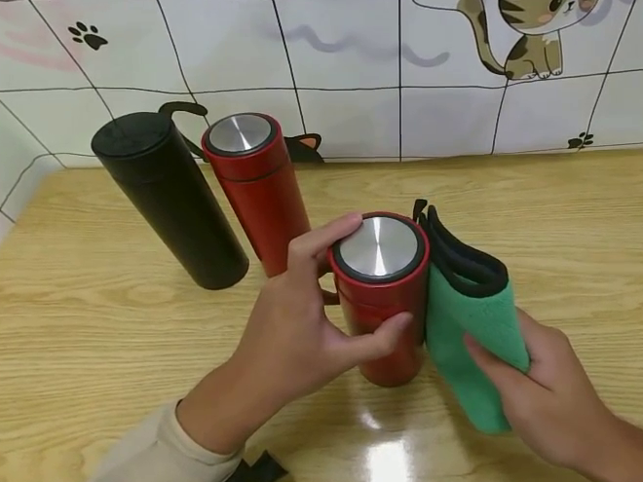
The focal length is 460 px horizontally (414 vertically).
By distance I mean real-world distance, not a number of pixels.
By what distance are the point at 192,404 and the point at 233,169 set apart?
0.189 m

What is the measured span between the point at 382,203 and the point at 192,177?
0.818ft

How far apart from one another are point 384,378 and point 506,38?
391mm

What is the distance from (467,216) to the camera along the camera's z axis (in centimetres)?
55.8

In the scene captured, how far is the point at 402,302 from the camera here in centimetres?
31.2

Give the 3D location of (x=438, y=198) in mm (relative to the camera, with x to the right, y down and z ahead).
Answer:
(152, -61, 584)

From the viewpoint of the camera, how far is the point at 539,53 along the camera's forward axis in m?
0.451

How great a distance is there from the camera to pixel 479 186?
587 millimetres

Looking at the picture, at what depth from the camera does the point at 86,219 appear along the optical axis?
641 millimetres

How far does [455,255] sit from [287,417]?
0.248 meters

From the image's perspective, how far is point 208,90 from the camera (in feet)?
1.737

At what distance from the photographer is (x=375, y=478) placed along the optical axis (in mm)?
1906

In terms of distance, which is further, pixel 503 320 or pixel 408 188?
pixel 408 188

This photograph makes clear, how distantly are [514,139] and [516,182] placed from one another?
67 millimetres

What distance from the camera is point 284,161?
15.33 inches

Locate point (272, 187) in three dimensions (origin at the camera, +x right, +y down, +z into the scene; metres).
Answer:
(-0.042, -0.052, 0.406)

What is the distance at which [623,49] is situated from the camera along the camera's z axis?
44.9 cm

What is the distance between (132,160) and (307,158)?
0.271m

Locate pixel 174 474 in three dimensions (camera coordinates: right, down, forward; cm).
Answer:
(-8.7, 15.8, 31.1)
